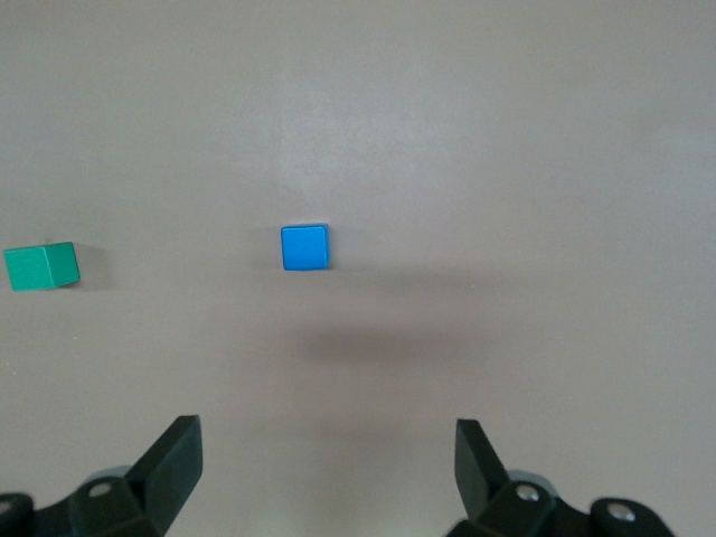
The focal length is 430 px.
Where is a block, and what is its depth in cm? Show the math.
Pixel: (46, 265)
Edges: (39, 245), (45, 289)
Size in pixels = sqrt((45 - 39)^2 + (289 - 245)^2) = 44 px
Real size: about 5.2 cm
Depth = focal length * real size / size in pixels = 430 * 5.2 / 44 = 50.8 cm
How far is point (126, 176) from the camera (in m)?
0.524
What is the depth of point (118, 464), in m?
0.589
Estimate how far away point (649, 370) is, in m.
0.562
